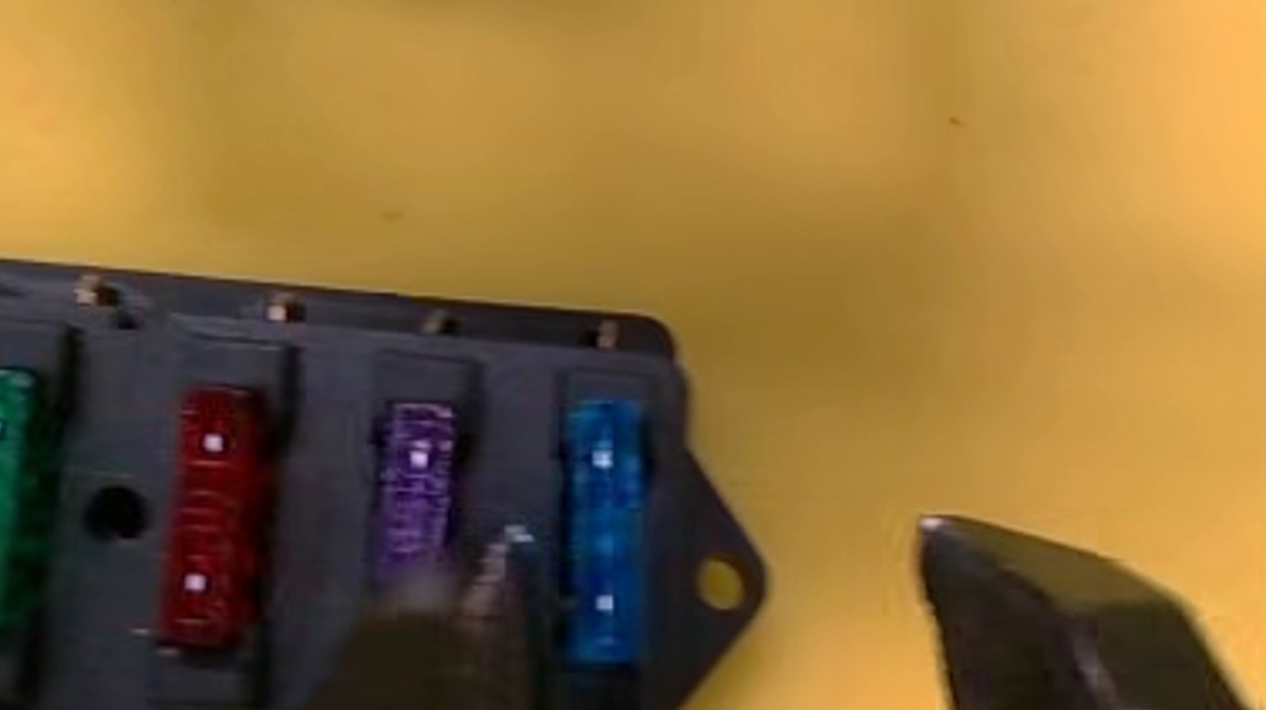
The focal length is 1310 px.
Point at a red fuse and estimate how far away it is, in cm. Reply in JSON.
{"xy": [220, 513], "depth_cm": 10.8}
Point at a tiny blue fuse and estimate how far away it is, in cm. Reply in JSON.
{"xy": [601, 422], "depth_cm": 11.3}
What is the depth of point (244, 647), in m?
0.11
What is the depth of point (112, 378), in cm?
11.4
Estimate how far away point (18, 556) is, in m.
0.11
